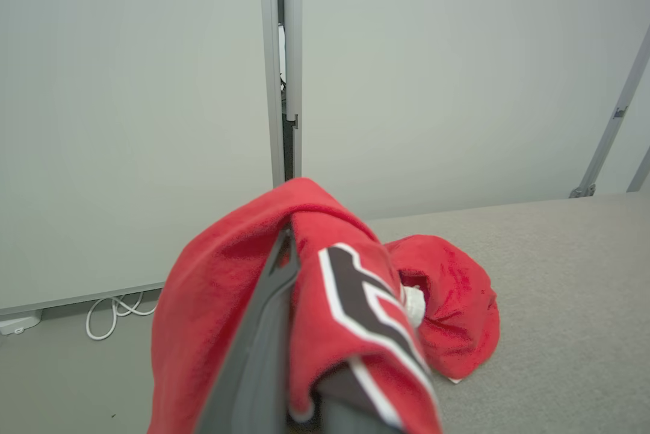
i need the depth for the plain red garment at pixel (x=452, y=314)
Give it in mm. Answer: 253 millimetres
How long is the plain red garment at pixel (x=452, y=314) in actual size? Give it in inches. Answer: 5 inches
